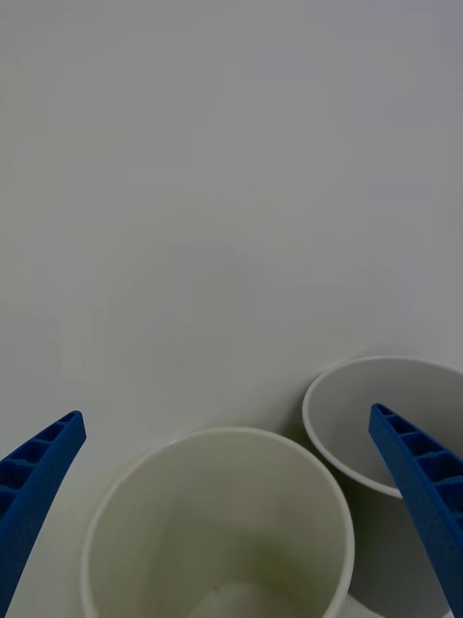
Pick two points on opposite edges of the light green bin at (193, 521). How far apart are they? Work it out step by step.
Physical size: about 20.6 cm
Edge pixels: (91, 522), (351, 522)
Size in pixels = 351 - 91 = 260 px
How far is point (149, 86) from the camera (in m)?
0.28
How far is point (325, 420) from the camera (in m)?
0.45
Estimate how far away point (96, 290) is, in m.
0.30
